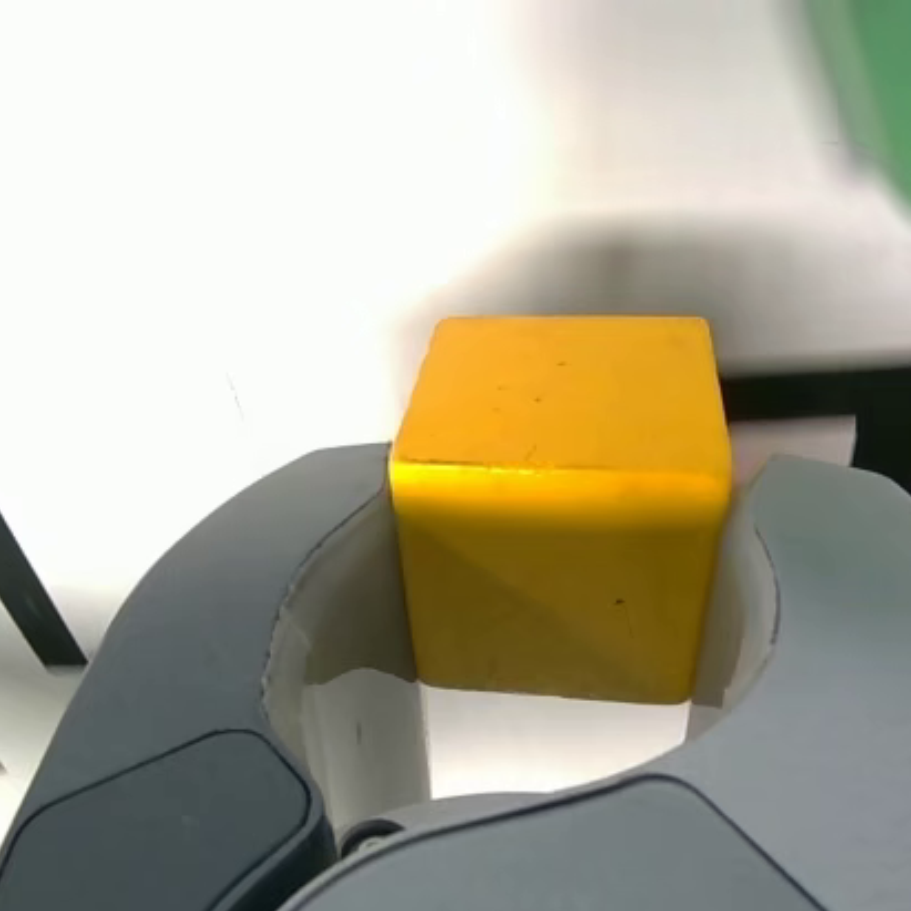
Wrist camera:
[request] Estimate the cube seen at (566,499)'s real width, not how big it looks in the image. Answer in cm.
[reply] 4.0 cm
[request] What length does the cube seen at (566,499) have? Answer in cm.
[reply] 5.6 cm
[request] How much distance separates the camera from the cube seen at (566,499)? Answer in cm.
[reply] 10.4 cm
